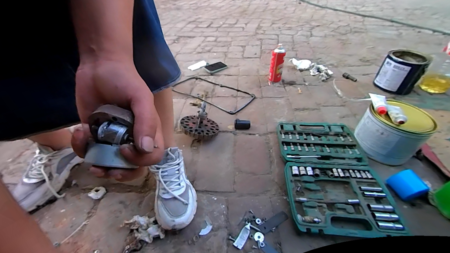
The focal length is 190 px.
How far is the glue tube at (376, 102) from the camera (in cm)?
57.7
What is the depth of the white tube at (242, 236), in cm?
44.3
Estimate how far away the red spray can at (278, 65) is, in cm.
95.8
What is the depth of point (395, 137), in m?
0.509
